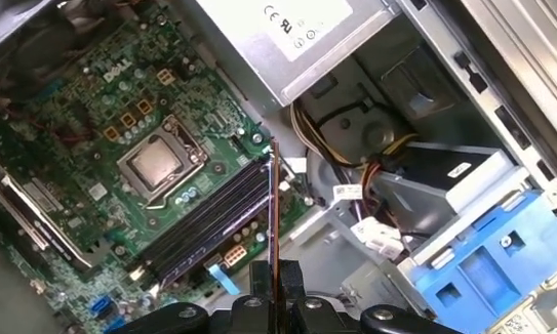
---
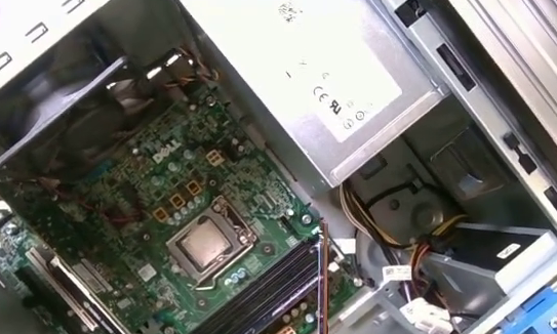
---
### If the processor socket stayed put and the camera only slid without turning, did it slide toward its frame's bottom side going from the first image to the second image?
No

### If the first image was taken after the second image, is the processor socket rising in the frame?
Yes

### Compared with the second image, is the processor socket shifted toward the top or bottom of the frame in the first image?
Top

